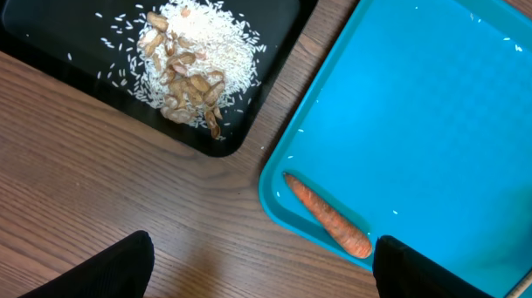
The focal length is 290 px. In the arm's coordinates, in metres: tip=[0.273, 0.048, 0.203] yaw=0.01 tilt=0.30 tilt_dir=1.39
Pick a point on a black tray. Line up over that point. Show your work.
Black tray: pixel (55, 68)
Spot straight below the gripper: (252, 146)
Offset right in the image ≈ -0.192 m
Offset up in the image ≈ 0.078 m
Image right, in the arm's axes = (cos(yaw), sin(yaw)) = (cos(0.01), sin(0.01)) = (1.000, 0.010)
Image up, in the arm's axes = (-sin(yaw), cos(yaw)) = (-0.010, 1.000)
Move = offset right * image right + offset up * image up = -0.192 * (1.000, 0.010) + 0.078 * (-0.010, 1.000) = (-0.193, 0.076) m
Goal = tip + move = (0.273, 0.048) + (-0.193, 0.076) = (0.080, 0.124) m
Distance to move = sqrt((-0.193)^2 + 0.076^2) = 0.207 m
Lined up to begin with (within 0.02 m)? 0.207 >= 0.02, so no
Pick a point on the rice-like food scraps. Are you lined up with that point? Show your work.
Rice-like food scraps: pixel (197, 64)
Spot straight below the gripper: (252, 146)
Offset right in the image ≈ -0.051 m
Offset up in the image ≈ 0.082 m
Image right, in the arm's axes = (cos(yaw), sin(yaw)) = (cos(0.01), sin(0.01)) = (1.000, 0.010)
Image up, in the arm's axes = (-sin(yaw), cos(yaw)) = (-0.010, 1.000)
Move = offset right * image right + offset up * image up = -0.051 * (1.000, 0.010) + 0.082 * (-0.010, 1.000) = (-0.052, 0.081) m
Goal = tip + move = (0.273, 0.048) + (-0.052, 0.081) = (0.221, 0.129) m
Distance to move = sqrt((-0.052)^2 + 0.081^2) = 0.096 m
Lined up (within 0.02 m)? 0.096 >= 0.02, so no
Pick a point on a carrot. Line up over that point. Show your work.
Carrot: pixel (327, 217)
Spot straight below the gripper: (252, 146)
Offset right in the image ≈ 0.077 m
Offset up in the image ≈ -0.071 m
Image right, in the arm's axes = (cos(yaw), sin(yaw)) = (cos(0.01), sin(0.01)) = (1.000, 0.010)
Image up, in the arm's axes = (-sin(yaw), cos(yaw)) = (-0.010, 1.000)
Move = offset right * image right + offset up * image up = 0.077 * (1.000, 0.010) + (-0.071) * (-0.010, 1.000) = (0.078, -0.070) m
Goal = tip + move = (0.273, 0.048) + (0.078, -0.070) = (0.351, -0.022) m
Distance to move = sqrt(0.078^2 + (-0.070)^2) = 0.105 m
Lined up to begin with (within 0.02 m)? 0.105 >= 0.02, so no
